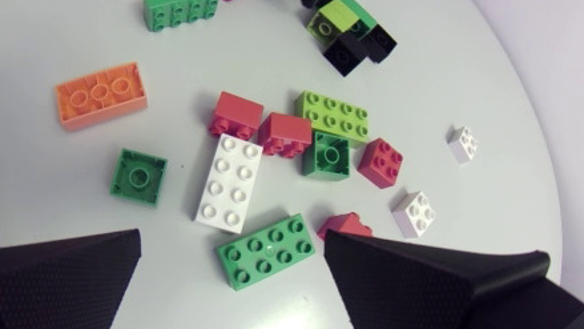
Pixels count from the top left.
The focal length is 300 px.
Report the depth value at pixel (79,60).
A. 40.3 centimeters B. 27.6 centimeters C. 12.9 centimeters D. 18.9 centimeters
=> D.
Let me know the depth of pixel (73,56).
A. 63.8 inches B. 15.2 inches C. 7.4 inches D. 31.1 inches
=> C.
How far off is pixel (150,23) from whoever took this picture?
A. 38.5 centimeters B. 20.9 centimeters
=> B.
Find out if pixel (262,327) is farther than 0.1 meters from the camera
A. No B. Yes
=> B.
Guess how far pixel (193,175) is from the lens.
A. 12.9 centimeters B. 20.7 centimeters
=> B.
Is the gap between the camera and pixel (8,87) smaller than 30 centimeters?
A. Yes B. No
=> A.
